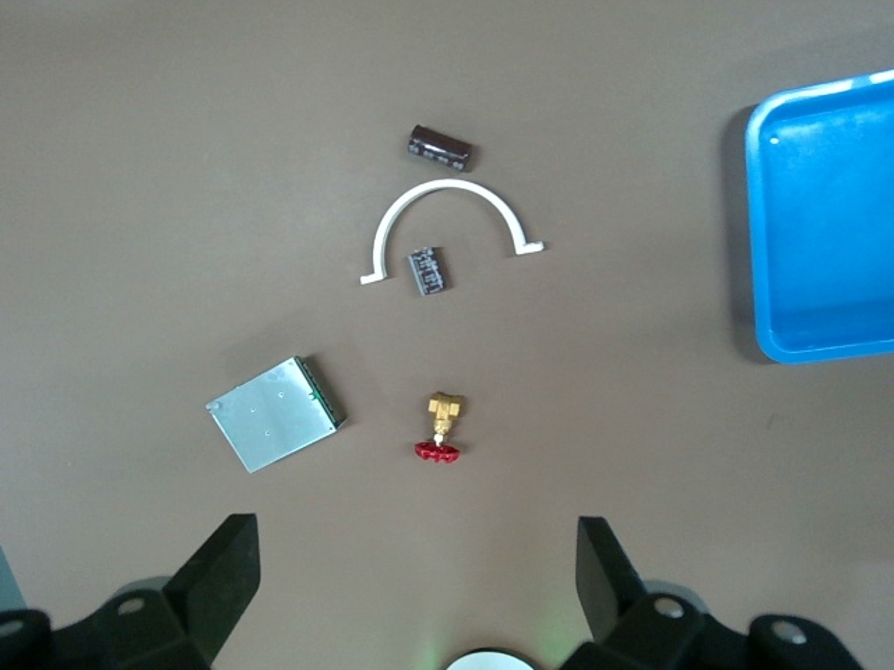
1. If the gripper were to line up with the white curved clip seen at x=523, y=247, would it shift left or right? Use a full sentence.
To line up with the white curved clip seen at x=523, y=247, the gripper must shift right.
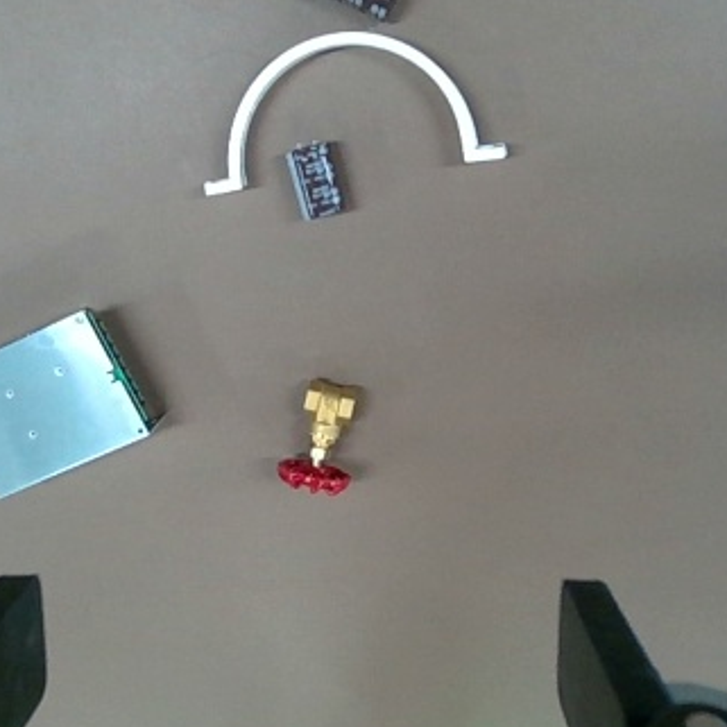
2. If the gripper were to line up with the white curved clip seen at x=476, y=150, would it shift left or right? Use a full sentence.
To line up with the white curved clip seen at x=476, y=150, the gripper must shift right.
